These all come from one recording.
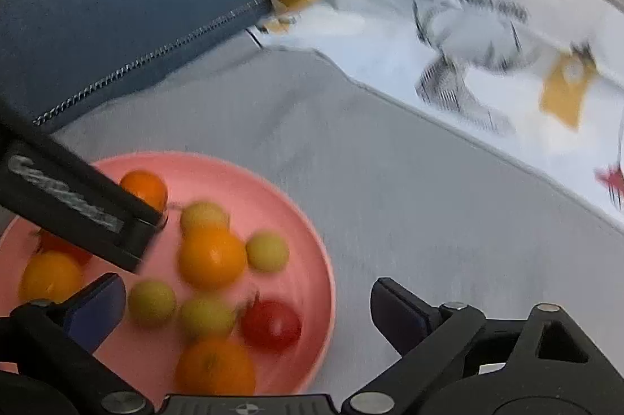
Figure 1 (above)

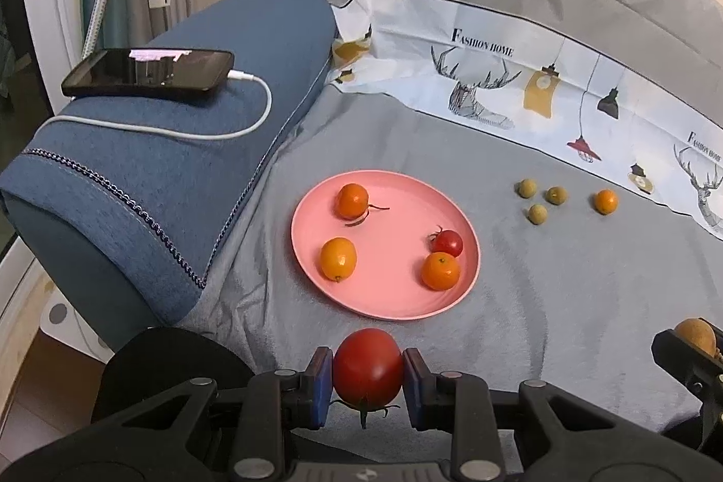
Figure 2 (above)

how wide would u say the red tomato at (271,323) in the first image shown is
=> 3.2 centimetres.
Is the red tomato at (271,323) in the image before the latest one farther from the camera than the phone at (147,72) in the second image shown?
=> No.
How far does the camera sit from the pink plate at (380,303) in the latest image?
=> 36.3 centimetres.
